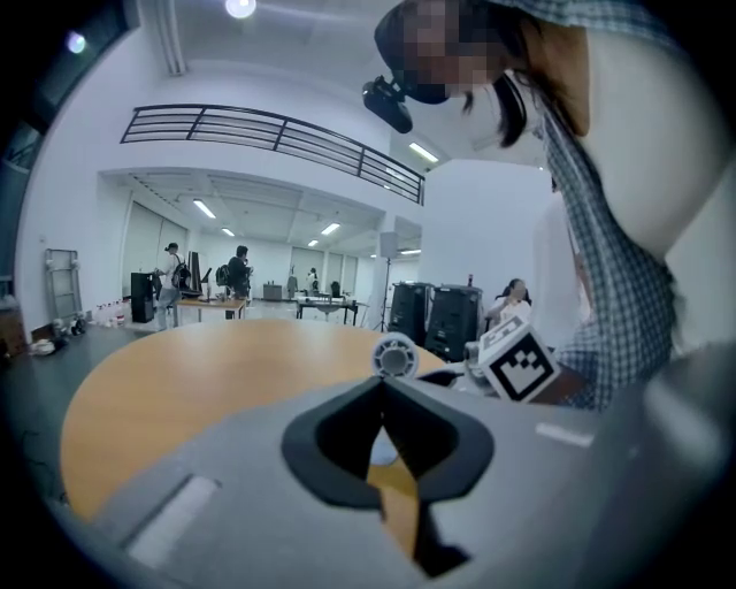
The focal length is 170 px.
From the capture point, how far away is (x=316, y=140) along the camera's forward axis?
2.064m

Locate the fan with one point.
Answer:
(393, 357)

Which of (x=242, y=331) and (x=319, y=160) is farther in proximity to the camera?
(x=319, y=160)

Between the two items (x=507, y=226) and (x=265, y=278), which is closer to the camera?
(x=507, y=226)

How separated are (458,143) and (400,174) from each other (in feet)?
7.517

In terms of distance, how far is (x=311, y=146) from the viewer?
2.056m

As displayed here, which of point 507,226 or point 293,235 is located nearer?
point 507,226

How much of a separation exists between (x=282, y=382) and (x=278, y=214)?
149.53 inches

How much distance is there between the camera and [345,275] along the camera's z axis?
15.844 feet

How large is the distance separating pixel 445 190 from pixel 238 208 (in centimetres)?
402.3

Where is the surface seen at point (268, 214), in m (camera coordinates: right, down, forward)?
(-2.176, -1.685, 3.183)

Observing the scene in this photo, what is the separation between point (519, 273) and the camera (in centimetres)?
170.9

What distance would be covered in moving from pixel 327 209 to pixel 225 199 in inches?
76.63

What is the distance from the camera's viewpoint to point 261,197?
2.424 metres

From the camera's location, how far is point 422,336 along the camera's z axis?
234.9 cm

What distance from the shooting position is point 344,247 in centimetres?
460.9

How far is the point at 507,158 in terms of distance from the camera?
3325 mm

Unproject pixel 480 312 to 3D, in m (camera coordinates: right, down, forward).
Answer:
(1.234, 0.212, 1.764)
